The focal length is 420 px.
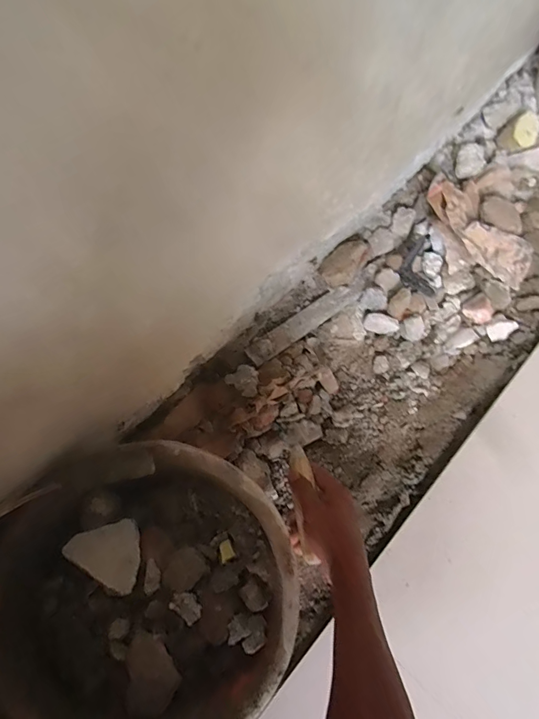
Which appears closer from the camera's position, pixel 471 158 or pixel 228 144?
pixel 228 144

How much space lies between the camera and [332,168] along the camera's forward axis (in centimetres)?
43.6

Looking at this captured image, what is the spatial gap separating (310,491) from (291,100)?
400mm

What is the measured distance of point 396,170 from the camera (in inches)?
24.58

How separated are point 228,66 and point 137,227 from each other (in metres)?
0.107

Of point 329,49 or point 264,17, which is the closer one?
point 264,17

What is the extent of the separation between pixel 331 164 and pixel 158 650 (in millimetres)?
492

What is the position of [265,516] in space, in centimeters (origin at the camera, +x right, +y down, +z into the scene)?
(-0.4, 15.9, 42.0)

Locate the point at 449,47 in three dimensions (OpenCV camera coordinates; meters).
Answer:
(0.198, -0.344, 0.457)

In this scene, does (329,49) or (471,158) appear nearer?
(329,49)

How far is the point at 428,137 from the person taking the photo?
2.081 feet

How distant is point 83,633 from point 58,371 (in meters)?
0.275

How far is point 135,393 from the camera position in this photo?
1.451 feet

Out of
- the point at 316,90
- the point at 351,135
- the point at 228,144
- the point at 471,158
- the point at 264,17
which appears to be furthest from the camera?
the point at 471,158

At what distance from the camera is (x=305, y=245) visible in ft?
1.788

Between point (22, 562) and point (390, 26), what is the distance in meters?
0.585

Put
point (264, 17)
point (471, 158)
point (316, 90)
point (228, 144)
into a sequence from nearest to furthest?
point (264, 17), point (228, 144), point (316, 90), point (471, 158)

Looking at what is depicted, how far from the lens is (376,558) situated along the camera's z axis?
1.811 ft

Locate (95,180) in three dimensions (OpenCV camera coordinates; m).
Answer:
(-0.093, -0.096, 0.222)

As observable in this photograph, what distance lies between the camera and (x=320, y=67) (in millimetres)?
300

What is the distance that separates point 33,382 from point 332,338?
1.467ft

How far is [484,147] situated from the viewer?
735 millimetres

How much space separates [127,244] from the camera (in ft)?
0.894
